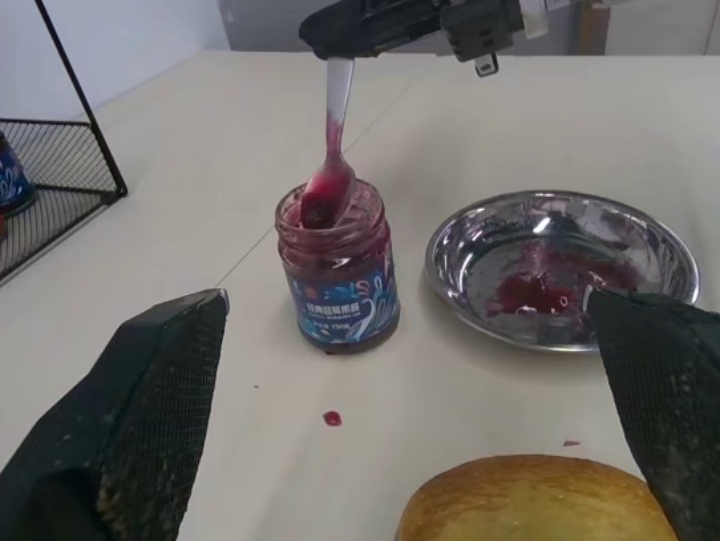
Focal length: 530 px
[request] Compared with the spot at pixel (609, 218), is the spot at pixel (359, 481) closer to the camera?
[reply] Yes
[request] Please report the distance between the lens and the spot at pixel (140, 363). Give it in centimeters. Tell me briefly.
[reply] About 6.9 cm from the camera.
[request] Find the depth of the spot at pixel (622, 379). Give it in centimeters. Tell me briefly.
[reply] The camera is 8.9 cm from the spot at pixel (622, 379).
[request] How far is the spot at pixel (670, 223) from where the picture was taken? Give it in centimeters. Tell me briefly.
[reply] I'd estimate 33.2 cm.
[request] is the spot at pixel (525, 235) nearer to camera compared to the spot at pixel (149, 423)
[reply] No
[request] how far the spot at pixel (140, 363) from the spot at pixel (359, 481)
Give it in centimeters. Tell me briefly.
[reply] Best guess: 17.8 cm.
